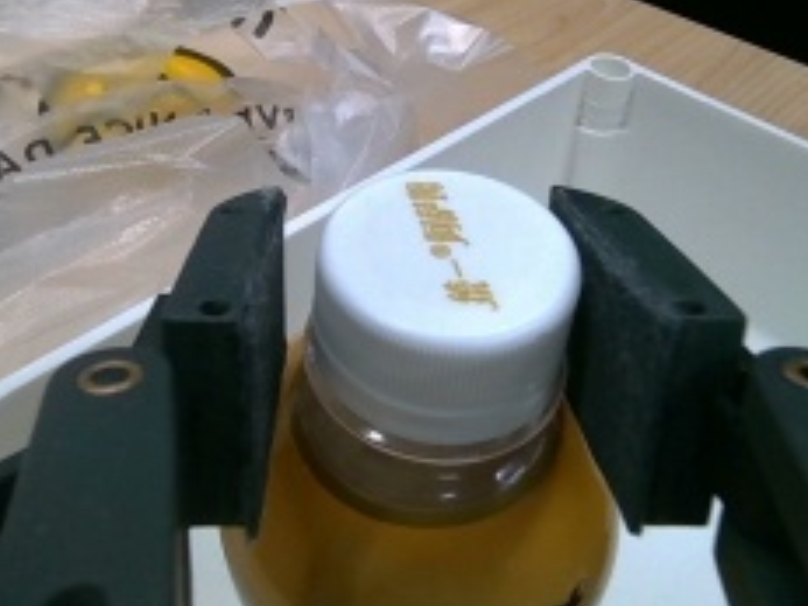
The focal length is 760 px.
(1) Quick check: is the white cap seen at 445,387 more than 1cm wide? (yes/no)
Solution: Yes
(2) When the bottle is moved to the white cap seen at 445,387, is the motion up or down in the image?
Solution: up
